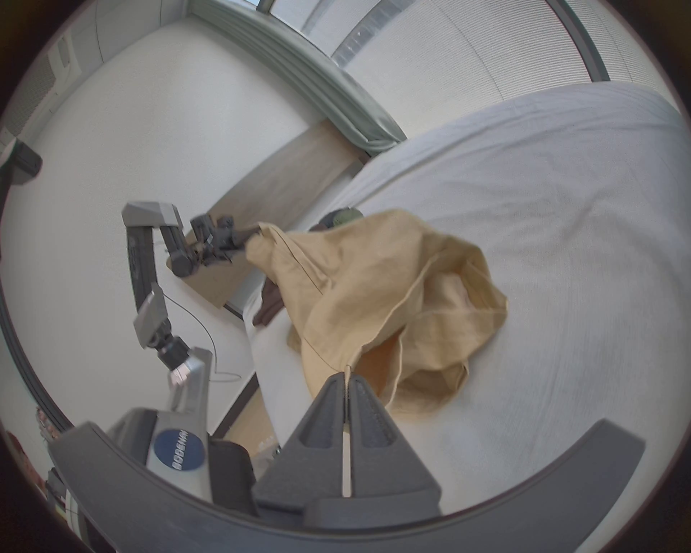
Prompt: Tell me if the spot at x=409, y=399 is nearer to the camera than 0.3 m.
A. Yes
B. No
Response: A. Yes

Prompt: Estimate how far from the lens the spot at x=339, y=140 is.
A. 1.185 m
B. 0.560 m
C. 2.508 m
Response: A. 1.185 m

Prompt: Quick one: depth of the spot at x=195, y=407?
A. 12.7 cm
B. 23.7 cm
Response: B. 23.7 cm

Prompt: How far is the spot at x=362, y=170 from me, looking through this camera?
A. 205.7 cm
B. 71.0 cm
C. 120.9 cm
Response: C. 120.9 cm

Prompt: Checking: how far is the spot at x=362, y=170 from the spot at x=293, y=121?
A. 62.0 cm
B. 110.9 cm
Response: A. 62.0 cm

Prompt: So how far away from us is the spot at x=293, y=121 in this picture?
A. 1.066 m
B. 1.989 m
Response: A. 1.066 m

